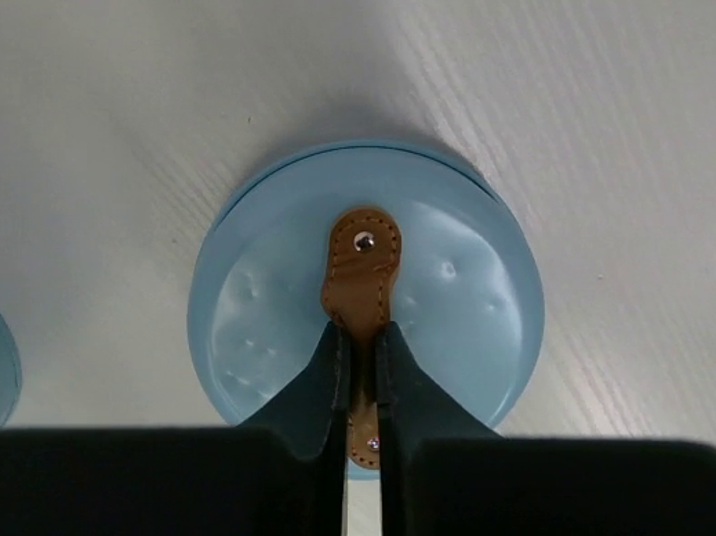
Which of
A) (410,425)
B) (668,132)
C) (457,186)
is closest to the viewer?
(410,425)

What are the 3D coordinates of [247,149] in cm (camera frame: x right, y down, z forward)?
(-3.4, -3.7, 16.9)

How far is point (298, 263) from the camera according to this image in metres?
0.15

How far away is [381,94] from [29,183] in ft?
0.37

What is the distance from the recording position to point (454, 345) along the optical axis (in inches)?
6.15

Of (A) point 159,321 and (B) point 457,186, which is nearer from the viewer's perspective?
(B) point 457,186

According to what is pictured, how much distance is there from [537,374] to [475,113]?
4.17 inches

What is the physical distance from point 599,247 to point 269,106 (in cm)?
12.2

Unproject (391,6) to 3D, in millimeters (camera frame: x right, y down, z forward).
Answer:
(10, -75, 152)

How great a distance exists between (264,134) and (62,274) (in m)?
0.09

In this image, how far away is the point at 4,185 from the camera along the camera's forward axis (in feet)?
0.56

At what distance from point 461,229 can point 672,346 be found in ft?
0.40

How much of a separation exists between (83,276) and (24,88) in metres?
0.06

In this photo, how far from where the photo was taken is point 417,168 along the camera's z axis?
0.14m

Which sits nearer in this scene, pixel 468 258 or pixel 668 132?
pixel 468 258

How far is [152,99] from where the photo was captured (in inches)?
6.35

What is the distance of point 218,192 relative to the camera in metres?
0.17

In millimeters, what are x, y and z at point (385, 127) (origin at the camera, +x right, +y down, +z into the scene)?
(9, -44, 167)

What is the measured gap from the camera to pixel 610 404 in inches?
8.59

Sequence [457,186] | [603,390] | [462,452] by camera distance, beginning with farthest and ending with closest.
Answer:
[603,390] → [457,186] → [462,452]

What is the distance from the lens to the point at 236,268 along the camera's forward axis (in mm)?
149

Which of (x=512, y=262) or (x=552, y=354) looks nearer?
(x=512, y=262)

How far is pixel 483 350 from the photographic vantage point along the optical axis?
157 mm
